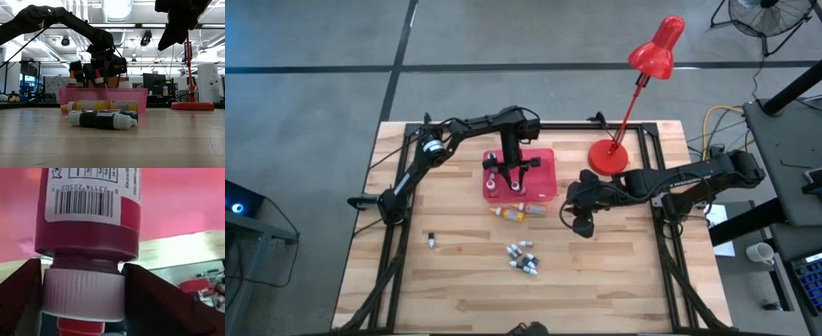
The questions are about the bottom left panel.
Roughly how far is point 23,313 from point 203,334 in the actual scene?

~3.8 cm

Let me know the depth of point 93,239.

~8.9 cm

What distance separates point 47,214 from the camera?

~9.2 cm

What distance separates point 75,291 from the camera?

~9.0 cm

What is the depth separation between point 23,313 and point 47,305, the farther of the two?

~2.6 cm

